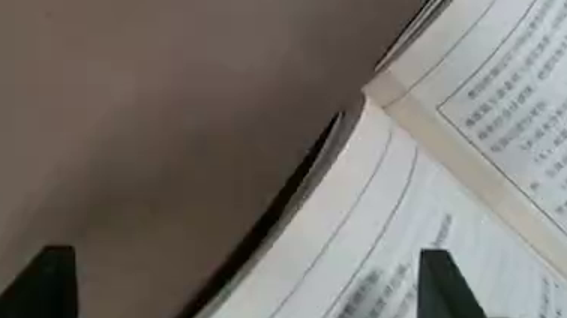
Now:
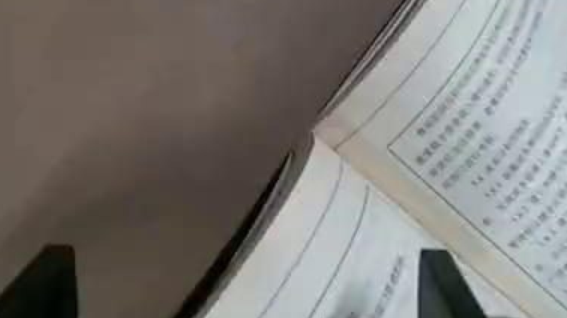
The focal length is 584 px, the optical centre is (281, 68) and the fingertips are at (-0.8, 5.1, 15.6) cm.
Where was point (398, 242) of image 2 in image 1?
[445, 204]
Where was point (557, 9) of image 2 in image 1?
out of view
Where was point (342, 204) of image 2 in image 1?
[392, 163]
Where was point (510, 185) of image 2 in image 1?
[560, 151]
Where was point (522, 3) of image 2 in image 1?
out of view
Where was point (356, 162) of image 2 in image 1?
[405, 123]
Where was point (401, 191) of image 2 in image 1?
[449, 153]
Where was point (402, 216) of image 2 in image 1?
[450, 178]
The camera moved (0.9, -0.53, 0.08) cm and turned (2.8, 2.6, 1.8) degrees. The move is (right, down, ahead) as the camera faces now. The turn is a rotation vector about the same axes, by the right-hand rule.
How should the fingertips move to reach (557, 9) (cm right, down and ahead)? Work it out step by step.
In image 1: out of view, so can't triangulate
Estimated depth ≈ 24.3 cm
Right of the camera = (x - centre x) * depth / focal length = (557 - 281) * 24.3 / 584 = 11.5 cm
Down from the camera = (y - centre y) * depth / focal length = (9 - 68) * 24.3 / 584 = -2.5 cm
From the fingertips = (right, down, depth) - fingertips = (11.5, -2.5, 24.3) - (-0.8, 5.1, 15.6) = (12.3, -7.6, 8.7) cm
Would closing now pinch that exact spot? no
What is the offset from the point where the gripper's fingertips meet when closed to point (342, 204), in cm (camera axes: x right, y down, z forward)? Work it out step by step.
In image 1: (392, 163)
Lens distortion: small
Corrected for the turn = (392, 163) rotated by (-2.8, -2.6, -1.8) degrees = (369, 189)
Parallax in x = 369 - 342 = 27 px
Pixels from centre = 369 - 281 = 88 px
Depth = (focal length * move right - pixels from centre * move ahead) / parallax = (584 * 0.9 - 88 * 0.08) / 27 = (525.6 - 7.04) / 27 = 518.56 / 27 = 19.2 cm
Right of the camera = (x - centre x) * depth / focal length = (342 - 281) * 19.2 / 584 = 2.0 cm
Down from the camera = (y - centre y) * depth / focal length = (204 - 68) * 19.2 / 584 = 4.5 cm
From the fingertips = (right, down, depth) - fingertips = (2.0, 4.5, 19.2) - (-0.8, 5.1, 15.6) = (2.8, -0.6, 3.6) cm
Would closing now pinch that exact spot? no
